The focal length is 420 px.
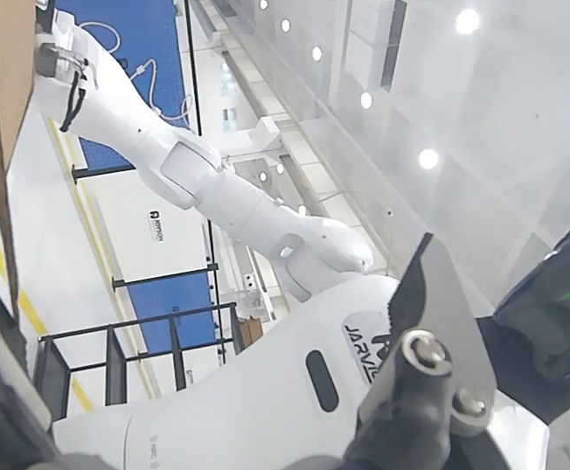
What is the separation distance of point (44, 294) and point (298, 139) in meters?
4.701

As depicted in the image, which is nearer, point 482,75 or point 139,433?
point 139,433

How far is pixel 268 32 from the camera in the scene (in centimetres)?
676.7

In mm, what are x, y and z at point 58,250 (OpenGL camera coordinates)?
(-1577, -114, -2715)

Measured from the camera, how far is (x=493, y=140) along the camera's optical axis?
166.06 inches

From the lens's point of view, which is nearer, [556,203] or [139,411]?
[139,411]

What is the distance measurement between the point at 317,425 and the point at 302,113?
249.63 inches

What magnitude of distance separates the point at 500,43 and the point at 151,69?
119.32 inches

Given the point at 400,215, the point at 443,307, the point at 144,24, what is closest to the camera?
the point at 443,307

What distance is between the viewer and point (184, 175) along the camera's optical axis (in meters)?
0.573

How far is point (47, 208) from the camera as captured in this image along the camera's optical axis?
8.580 feet

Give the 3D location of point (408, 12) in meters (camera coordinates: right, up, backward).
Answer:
(1.307, 2.352, -4.584)

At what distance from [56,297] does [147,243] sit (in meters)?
1.473

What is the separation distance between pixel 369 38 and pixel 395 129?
46.04 inches

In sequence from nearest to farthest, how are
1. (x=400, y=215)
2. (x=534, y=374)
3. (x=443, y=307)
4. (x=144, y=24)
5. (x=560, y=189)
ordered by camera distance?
1. (x=443, y=307)
2. (x=534, y=374)
3. (x=144, y=24)
4. (x=560, y=189)
5. (x=400, y=215)

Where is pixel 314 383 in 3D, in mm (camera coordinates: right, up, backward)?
(31, -161, -471)

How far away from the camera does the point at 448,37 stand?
430.0cm

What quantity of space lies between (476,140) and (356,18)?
2.172 meters

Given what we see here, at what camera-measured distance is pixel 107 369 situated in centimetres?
198.3

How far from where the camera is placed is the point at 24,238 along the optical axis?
2.111 m

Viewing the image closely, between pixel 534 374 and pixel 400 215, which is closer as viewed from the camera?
pixel 534 374

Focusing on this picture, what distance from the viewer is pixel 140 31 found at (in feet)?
8.651

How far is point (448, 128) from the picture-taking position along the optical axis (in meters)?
4.590
